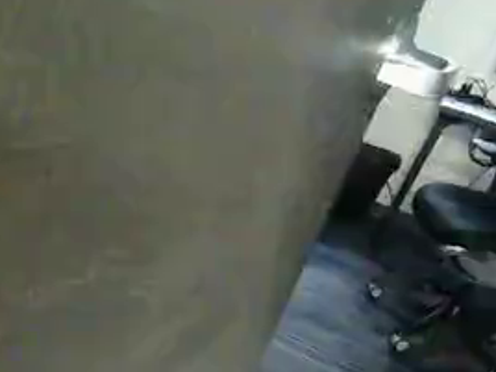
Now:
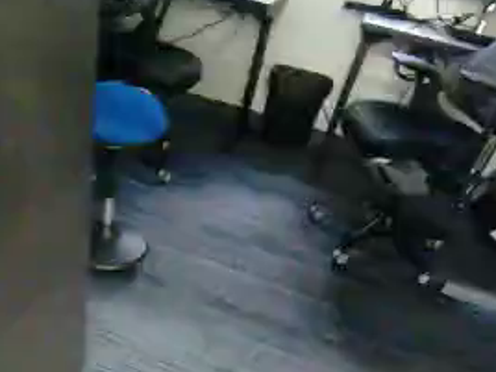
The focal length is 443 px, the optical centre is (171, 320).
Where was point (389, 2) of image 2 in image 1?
[468, 87]
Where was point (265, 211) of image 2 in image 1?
[319, 284]
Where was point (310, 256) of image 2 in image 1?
[365, 337]
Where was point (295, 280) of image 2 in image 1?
[348, 361]
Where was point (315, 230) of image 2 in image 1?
[372, 309]
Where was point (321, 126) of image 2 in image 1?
[383, 201]
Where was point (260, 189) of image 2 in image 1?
[316, 259]
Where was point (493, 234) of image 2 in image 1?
out of view
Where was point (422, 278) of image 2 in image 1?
out of view
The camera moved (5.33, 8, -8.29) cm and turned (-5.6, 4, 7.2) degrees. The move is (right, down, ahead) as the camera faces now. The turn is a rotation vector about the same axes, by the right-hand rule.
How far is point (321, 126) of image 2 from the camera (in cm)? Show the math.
In image 1: (383, 201)
Lens distortion: small
With the camera's turn undone = (383, 201) rotated by (5.6, -4, -7.2) degrees = (334, 133)
Shift in x = 334 - 321 = 13 px
Pixels from centre = 334 - 171 = 163 px
Depth = (focal length * move right - pixels from centre * move ahead) / shift = (443 * 5.33 - 163 * (-8.29)) / 13 = (2361.19 - (-1351.27)) / 13 = 3712.46 / 13 = 285.6 cm
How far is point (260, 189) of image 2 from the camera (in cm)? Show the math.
In image 1: (316, 259)
Lens distortion: small
With the camera's turn undone = (316, 259) rotated by (5.6, -4, -7.2) degrees = (274, 200)
Shift in x = 274 - 260 = 14 px
Pixels from centre = 274 - 171 = 103 px
Depth = (focal length * move right - pixels from centre * move ahead) / shift = (443 * 5.33 - 103 * (-8.29)) / 14 = (2361.19 - (-853.87)) / 14 = 3215.06 / 14 = 229.6 cm
